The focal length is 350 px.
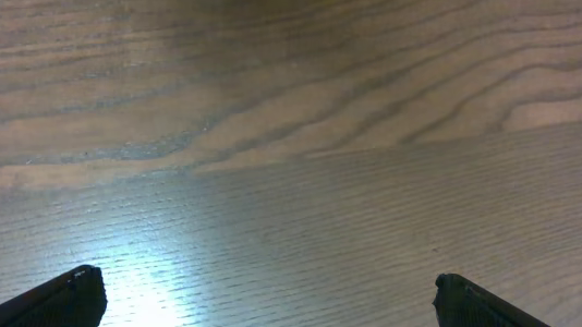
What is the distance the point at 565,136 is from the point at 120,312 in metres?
0.34

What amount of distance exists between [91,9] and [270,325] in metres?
0.23

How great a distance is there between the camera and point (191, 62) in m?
0.22

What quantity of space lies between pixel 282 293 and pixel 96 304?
0.17 m

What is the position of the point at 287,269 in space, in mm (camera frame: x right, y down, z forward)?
(-3, 74, 246)

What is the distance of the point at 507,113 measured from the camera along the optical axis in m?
0.27

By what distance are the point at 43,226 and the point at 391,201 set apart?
23.1cm

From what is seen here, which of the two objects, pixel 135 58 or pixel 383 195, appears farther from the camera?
pixel 383 195

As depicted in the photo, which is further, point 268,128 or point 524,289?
point 524,289

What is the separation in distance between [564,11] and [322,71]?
0.598 ft

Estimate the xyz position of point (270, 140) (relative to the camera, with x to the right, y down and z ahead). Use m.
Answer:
(-0.014, -0.015, 0.232)

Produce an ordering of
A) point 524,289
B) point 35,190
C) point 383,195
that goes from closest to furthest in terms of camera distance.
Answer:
point 35,190, point 383,195, point 524,289

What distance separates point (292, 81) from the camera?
230mm

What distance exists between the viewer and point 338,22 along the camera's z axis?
232mm

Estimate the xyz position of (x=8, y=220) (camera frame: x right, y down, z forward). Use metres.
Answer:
(-0.175, 0.035, 0.205)

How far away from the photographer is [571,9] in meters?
0.27

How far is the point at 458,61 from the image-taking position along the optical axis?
0.25 metres

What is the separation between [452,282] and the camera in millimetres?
90

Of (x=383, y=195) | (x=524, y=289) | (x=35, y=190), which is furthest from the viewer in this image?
(x=524, y=289)

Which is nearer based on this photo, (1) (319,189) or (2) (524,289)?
(1) (319,189)

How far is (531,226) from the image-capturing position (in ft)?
0.93

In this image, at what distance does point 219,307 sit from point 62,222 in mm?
116

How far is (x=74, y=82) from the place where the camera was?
8.01 inches
